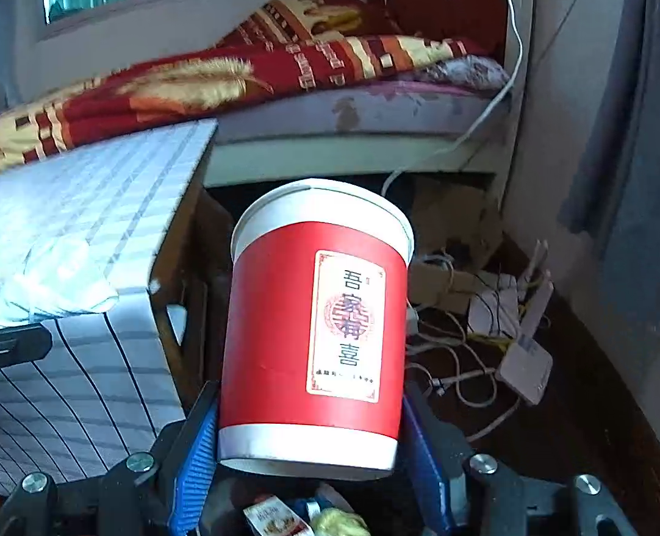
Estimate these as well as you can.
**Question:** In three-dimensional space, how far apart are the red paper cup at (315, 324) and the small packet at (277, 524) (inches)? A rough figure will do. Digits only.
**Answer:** 15

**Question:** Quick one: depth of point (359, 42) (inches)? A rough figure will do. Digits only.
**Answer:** 29

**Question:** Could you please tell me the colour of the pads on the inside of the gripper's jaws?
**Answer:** They are blue.

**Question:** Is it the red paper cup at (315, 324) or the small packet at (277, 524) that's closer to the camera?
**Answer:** red paper cup

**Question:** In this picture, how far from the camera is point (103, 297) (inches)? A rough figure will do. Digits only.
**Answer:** 6

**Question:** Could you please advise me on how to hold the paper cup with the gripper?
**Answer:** Please grip it gently and evenly from both sides so that its walls aren't crushed.

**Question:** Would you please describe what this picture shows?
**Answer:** A gripper is holding a paper cup in a room with a bed, a table covered with a checked cloth, and a tangle of cables and white devices on the floor.

